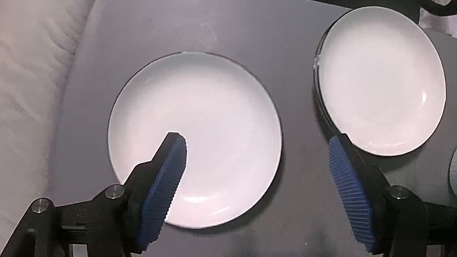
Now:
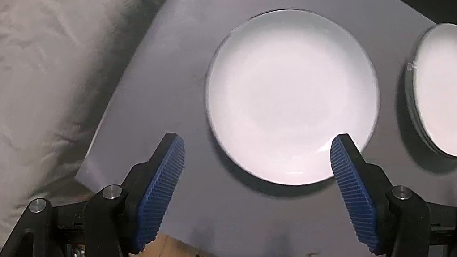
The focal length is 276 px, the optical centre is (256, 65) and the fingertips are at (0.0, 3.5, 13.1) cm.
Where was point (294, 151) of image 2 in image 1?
[213, 192]
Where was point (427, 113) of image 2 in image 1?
[350, 115]
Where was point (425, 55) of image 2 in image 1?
[336, 51]
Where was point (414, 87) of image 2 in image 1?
[323, 91]
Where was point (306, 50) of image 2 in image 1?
[200, 89]
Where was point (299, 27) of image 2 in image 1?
[183, 70]
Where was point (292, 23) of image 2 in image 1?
[173, 69]
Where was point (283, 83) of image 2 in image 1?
[184, 127]
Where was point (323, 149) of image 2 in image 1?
[240, 183]
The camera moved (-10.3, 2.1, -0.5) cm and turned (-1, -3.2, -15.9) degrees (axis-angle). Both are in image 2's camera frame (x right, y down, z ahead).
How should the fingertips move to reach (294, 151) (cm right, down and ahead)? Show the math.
In image 1: (213, 192)
Lens distortion: too large to triangulate
Estimated depth ≈ 26.7 cm
Right of the camera ≈ 3.8 cm
Down from the camera ≈ 8.7 cm
From the fingertips = (right, down, depth) − fingertips = (3.8, 8.7, 26.7) − (0.0, 3.5, 13.1) = (3.8, 5.2, 13.6) cm
If I closed now, would that point be between the fingertips? no
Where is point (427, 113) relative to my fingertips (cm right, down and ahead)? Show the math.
In image 1: (350, 115)
Lens distortion: too large to triangulate
Estimated depth ≈ 28.6 cm
Right of the camera ≈ 21.0 cm
Down from the camera ≈ 5.9 cm
From the fingertips = (right, down, depth) − fingertips = (21.0, 5.9, 28.6) − (0.0, 3.5, 13.1) = (21.0, 2.4, 15.5) cm
If I closed now, would that point be between the fingertips? no
